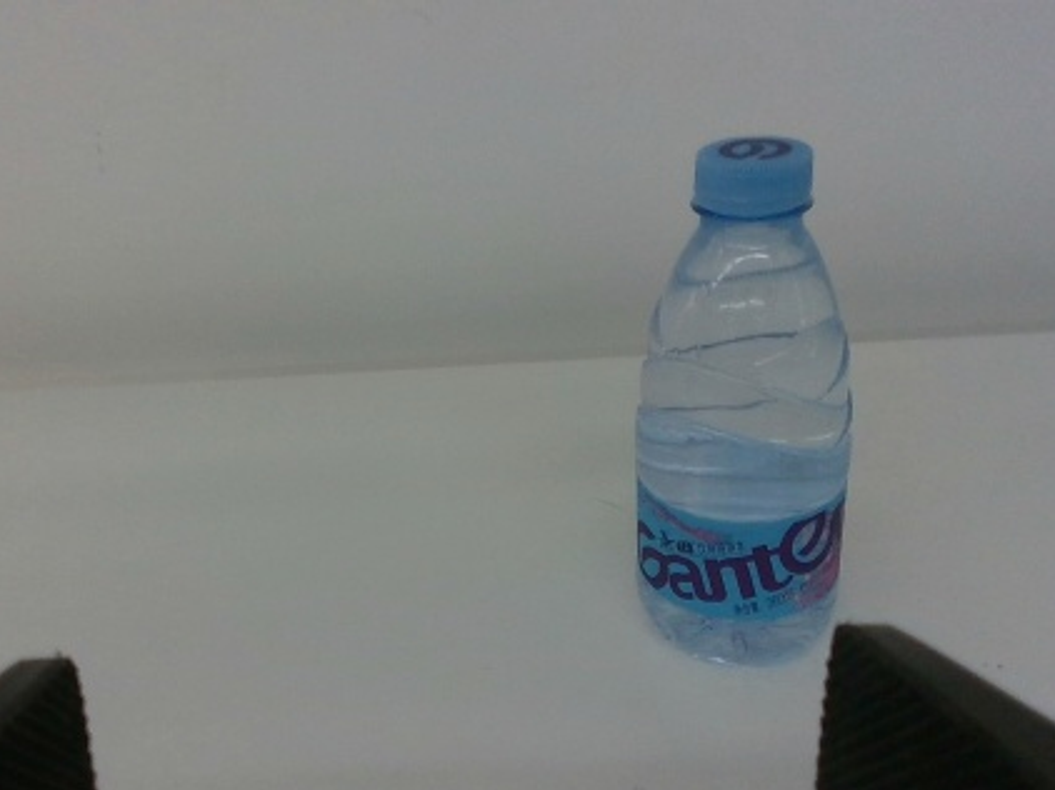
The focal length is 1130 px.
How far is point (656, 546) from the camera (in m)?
0.359
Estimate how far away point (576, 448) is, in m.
0.524
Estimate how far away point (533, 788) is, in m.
0.343
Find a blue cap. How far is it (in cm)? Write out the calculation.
Position in the image: (753, 171)
Endpoints: (696, 176), (811, 176)
Apparent size = 811 - 696 = 115 px
Physical size: about 3.0 cm
Depth = focal length * physical size / apparent size = 1130 * 3.0 / 115 = 29.5 cm
